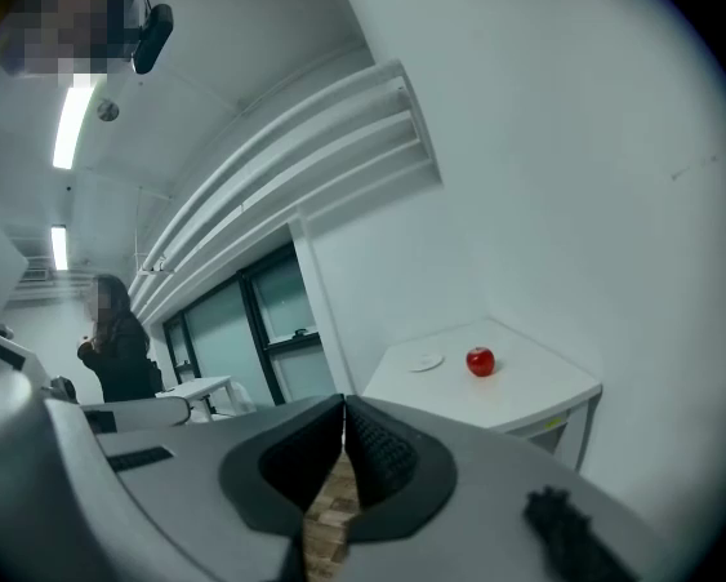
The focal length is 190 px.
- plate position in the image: (424, 363)
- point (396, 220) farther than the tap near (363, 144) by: No tap in view
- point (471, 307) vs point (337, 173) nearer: Point (471, 307)
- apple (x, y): (480, 363)
